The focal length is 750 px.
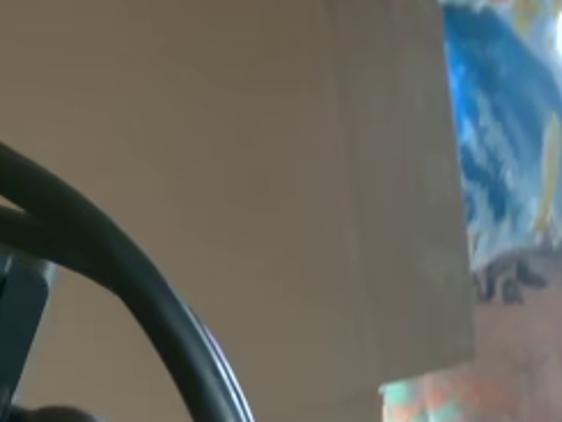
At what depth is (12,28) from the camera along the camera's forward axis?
0.83 metres

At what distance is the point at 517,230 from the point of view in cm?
251.9

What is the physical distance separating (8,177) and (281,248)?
2.669 ft

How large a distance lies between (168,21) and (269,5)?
119 millimetres

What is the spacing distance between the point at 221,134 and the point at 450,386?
6.071 feet

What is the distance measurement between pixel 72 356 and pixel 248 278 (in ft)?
0.75

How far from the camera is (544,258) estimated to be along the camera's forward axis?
254.7 centimetres

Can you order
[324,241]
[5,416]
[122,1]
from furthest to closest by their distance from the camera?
[324,241] → [122,1] → [5,416]

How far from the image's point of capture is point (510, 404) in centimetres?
253.8

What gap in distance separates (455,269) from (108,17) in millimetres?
515

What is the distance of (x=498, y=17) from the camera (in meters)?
2.49

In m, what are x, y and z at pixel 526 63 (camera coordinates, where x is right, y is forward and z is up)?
(0.803, 2.514, 0.481)

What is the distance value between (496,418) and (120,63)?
2103 mm

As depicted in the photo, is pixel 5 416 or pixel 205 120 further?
pixel 205 120

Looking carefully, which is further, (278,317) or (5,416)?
(278,317)

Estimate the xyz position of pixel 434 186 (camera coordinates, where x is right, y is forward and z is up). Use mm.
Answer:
(190, 937, 28)

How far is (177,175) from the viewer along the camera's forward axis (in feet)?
2.87

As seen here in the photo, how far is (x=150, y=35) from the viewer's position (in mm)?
864

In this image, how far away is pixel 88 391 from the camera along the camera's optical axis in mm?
864

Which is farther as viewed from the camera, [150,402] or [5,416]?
[150,402]

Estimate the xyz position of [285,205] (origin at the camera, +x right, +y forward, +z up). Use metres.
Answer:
(0.005, 0.903, 0.006)

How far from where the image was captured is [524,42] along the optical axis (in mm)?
2511

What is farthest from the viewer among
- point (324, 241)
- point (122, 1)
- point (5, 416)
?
point (324, 241)
